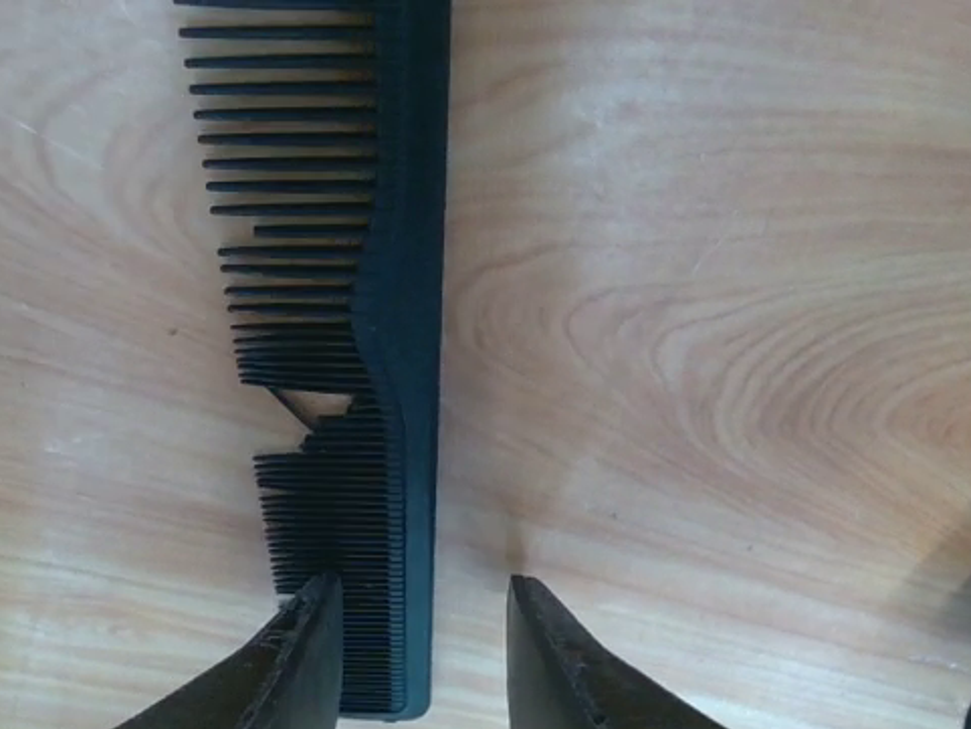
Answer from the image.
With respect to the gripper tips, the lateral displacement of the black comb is 1.1cm to the left.
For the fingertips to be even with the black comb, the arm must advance 1.5cm.
